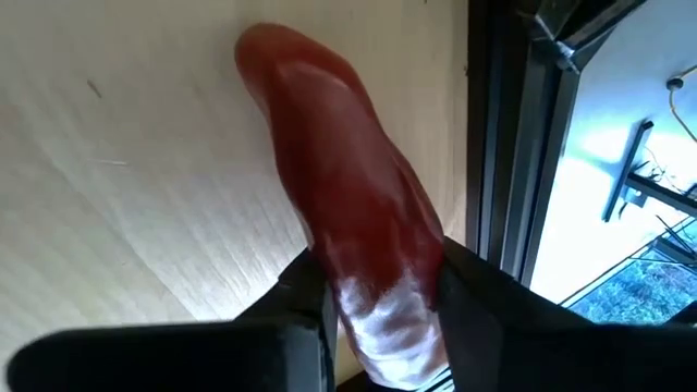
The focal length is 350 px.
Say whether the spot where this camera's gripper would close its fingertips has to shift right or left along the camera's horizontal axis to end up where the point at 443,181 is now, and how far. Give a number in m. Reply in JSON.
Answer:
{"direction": "right", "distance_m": 0.022}

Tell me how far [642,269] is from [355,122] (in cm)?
367.4

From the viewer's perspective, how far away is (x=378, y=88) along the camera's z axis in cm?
9.1

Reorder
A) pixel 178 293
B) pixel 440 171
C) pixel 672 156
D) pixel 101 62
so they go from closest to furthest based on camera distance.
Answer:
pixel 101 62 → pixel 178 293 → pixel 440 171 → pixel 672 156

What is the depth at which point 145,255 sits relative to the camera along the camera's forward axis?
3.46 inches

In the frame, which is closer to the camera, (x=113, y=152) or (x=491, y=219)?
(x=113, y=152)

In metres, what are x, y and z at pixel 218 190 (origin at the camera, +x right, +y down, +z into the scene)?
(-0.032, -0.001, 0.087)

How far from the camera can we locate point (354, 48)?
3.27 inches

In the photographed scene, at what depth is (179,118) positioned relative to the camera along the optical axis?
75 millimetres

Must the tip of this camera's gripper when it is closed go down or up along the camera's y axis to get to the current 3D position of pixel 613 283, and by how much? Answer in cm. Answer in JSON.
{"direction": "down", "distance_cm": 68.5}

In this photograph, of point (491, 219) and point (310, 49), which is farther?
point (491, 219)

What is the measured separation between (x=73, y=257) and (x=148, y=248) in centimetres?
1.5

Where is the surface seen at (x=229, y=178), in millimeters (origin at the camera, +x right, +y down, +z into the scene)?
(-29, -4, 87)

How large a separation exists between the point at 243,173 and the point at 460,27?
0.07 metres

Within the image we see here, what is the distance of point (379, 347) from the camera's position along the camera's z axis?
86mm

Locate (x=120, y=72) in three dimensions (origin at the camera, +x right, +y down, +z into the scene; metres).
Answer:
(-0.042, -0.023, 0.066)

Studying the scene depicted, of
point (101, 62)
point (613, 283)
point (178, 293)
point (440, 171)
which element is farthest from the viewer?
point (613, 283)

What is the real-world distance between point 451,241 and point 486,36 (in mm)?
54

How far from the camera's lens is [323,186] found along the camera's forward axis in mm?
71

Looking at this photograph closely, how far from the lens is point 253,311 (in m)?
0.06

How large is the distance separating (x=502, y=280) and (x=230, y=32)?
2.97 inches

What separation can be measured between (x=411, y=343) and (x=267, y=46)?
0.07 metres

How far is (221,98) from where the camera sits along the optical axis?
3.00 inches

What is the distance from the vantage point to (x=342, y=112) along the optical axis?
0.227 feet

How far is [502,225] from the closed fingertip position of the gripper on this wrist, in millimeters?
52

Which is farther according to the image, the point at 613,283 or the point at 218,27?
the point at 613,283

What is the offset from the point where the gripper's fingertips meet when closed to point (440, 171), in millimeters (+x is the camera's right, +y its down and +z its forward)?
(21, -26, 9)
